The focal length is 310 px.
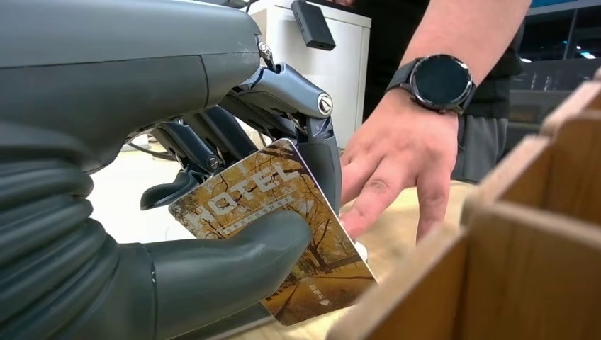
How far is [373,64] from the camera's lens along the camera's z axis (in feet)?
1.789

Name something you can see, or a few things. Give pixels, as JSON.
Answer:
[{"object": "room key card", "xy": [329, 241]}]
